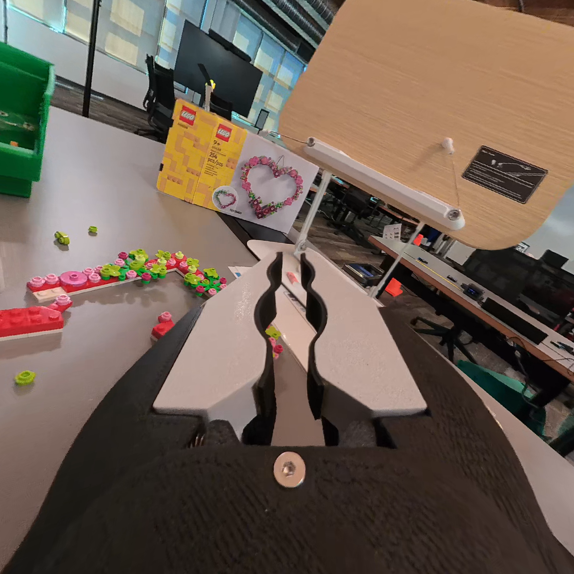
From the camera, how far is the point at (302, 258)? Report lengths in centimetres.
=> 12.6 cm
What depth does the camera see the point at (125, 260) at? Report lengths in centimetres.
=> 24.4 cm
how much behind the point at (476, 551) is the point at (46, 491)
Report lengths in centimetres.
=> 7.7 cm
